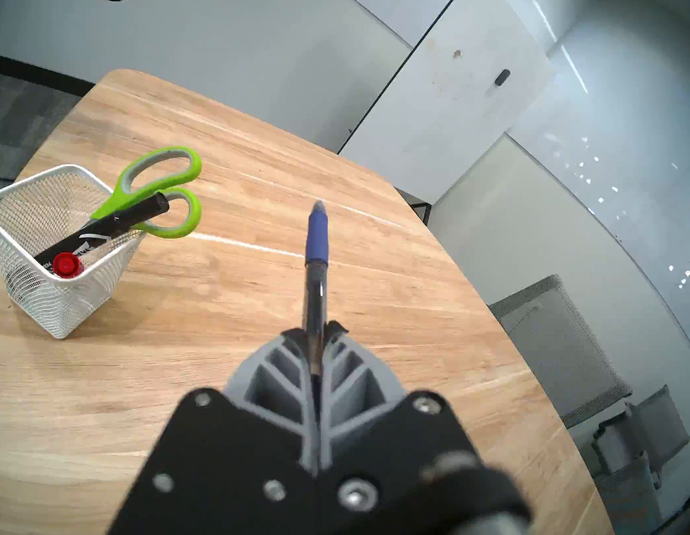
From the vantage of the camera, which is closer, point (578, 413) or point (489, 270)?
point (578, 413)

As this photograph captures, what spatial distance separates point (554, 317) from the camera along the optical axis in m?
1.02

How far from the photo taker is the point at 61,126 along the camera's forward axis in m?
0.37

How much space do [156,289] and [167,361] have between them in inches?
3.36

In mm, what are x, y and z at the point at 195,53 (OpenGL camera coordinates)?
(-866, 1262, -1628)

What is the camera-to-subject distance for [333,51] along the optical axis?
191.3 centimetres

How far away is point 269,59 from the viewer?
1.81 m

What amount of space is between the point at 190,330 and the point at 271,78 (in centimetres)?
207.2

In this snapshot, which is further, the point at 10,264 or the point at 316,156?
the point at 316,156

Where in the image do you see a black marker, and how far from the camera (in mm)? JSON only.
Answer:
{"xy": [115, 226], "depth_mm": 205}

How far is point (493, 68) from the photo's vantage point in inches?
81.41

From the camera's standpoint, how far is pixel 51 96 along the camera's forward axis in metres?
1.36

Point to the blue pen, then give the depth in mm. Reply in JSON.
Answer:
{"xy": [317, 238], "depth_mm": 173}

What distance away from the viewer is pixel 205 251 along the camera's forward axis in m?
0.41

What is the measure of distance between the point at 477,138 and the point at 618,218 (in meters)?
1.20

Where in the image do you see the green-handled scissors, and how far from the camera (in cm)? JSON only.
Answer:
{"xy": [161, 185], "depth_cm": 22.7}

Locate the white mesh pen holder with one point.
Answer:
(46, 307)

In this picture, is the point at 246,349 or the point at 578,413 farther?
the point at 578,413

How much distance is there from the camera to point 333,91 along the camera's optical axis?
2.13m

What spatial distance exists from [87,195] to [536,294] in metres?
1.22

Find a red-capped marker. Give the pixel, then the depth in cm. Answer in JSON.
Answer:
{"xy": [68, 265], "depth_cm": 17.3}

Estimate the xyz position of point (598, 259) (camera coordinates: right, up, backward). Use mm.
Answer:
(1801, 39, -2145)
